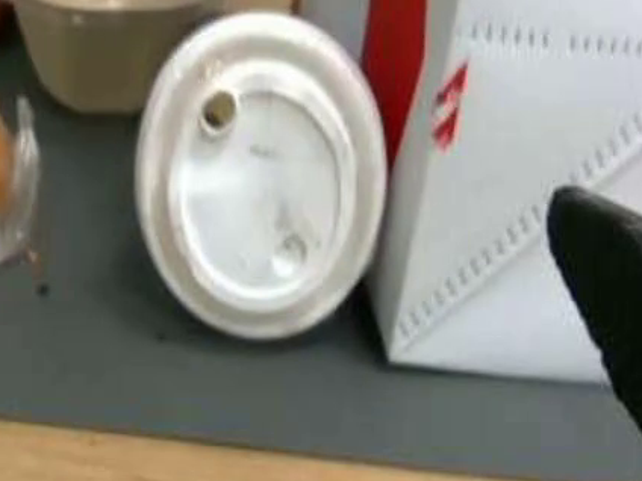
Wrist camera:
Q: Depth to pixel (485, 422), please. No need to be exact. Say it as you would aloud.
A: Ten inches
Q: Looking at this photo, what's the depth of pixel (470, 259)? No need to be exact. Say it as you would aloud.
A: Ten inches
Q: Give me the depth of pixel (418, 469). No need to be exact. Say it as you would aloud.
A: Ten inches
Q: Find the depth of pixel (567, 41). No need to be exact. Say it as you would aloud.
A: Ten inches
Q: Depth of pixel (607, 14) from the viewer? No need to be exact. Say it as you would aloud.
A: Ten inches
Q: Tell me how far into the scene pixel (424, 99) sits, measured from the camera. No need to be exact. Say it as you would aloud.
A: Ten inches
